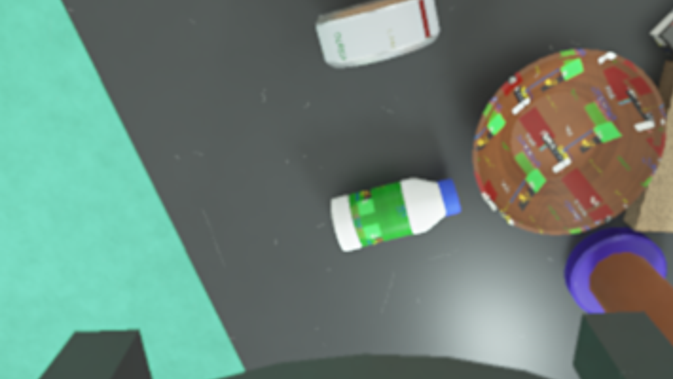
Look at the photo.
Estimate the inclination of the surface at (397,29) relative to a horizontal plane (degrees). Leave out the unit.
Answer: 17
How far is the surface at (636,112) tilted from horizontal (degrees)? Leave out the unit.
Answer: 45
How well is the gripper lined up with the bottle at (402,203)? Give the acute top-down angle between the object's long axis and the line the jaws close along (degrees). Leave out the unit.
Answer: 15
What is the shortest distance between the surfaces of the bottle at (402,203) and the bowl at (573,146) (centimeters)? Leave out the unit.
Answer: 2.0
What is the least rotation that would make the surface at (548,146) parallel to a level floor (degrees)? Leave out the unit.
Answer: 0
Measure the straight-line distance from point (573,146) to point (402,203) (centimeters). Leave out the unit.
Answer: 15.7
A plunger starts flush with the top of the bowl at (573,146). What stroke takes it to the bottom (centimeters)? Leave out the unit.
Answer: 3.5
